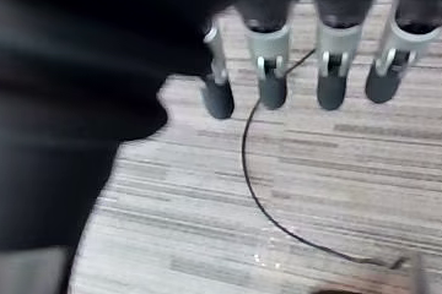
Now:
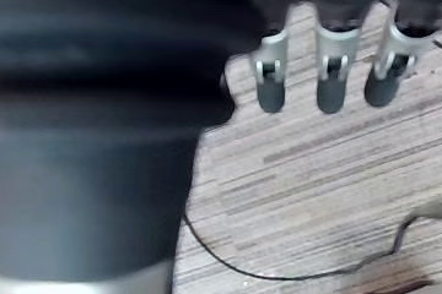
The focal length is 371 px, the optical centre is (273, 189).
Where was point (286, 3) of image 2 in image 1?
on the gripper
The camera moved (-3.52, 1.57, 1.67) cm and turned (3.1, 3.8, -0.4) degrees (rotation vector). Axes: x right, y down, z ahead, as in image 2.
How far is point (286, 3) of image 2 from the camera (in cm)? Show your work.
In image 1: it moves with the camera, so can't triangulate
Estimated depth ≈ 6.8 cm
